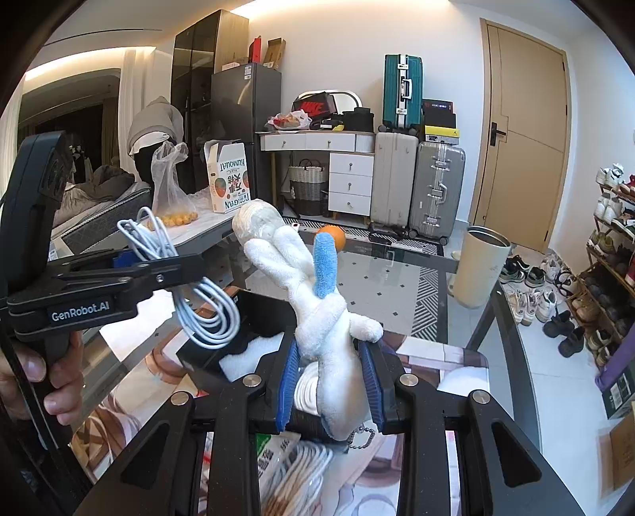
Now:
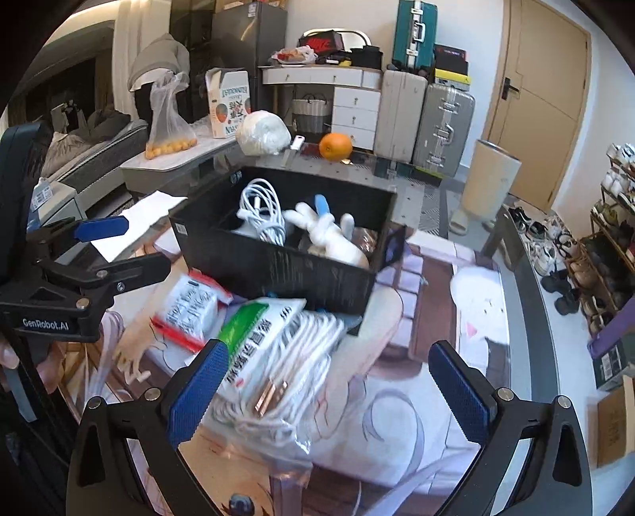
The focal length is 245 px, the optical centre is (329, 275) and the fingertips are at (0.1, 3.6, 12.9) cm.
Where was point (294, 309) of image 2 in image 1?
[291, 441]
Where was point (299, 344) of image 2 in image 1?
[297, 470]
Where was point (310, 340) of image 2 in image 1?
[305, 467]
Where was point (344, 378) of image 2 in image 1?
[335, 488]
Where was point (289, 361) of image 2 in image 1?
[289, 483]
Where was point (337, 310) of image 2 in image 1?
[328, 439]
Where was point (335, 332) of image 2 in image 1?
[326, 459]
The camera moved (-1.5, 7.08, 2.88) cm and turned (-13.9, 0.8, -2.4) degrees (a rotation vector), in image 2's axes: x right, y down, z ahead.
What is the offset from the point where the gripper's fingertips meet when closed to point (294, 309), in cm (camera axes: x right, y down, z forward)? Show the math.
Match in image 1: (291, 441)
Lens distortion: too large to triangulate
Depth ≈ 17.0 cm
Right of the camera = (x - centre x) · depth / focal length = (294 - 329) · 17.0 / 245 = -2.4 cm
Down from the camera = (y - centre y) · depth / focal length = (309 - 275) · 17.0 / 245 = 2.4 cm
From the fingertips = (right, down, depth) - fingertips = (-2.4, 2.4, 17.0) - (0.1, 3.6, 12.9) = (-2.5, -1.2, 4.1) cm
Between the fingers? no
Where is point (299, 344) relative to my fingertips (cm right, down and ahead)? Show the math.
Match in image 1: (297, 470)
Lens distortion: too large to triangulate
Depth ≈ 14.9 cm
Right of the camera ≈ -1.9 cm
Down from the camera ≈ 4.4 cm
From the fingertips = (right, down, depth) - fingertips = (-1.9, 4.4, 14.9) - (0.1, 3.6, 12.9) = (-2.0, 0.8, 2.0) cm
Between the fingers? no
